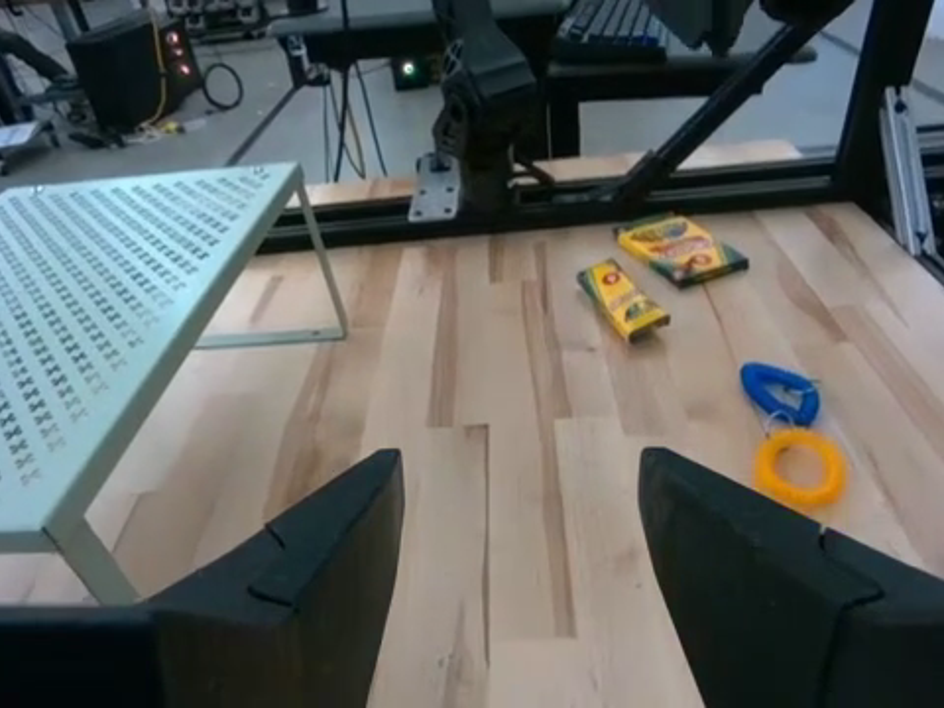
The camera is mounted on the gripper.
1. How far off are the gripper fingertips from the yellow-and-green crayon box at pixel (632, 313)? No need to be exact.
Roughly 0.40 meters.
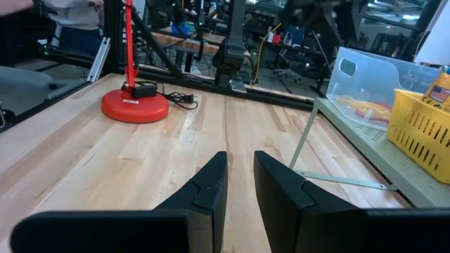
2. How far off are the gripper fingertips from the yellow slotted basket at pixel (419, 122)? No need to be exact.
Roughly 0.23 meters.
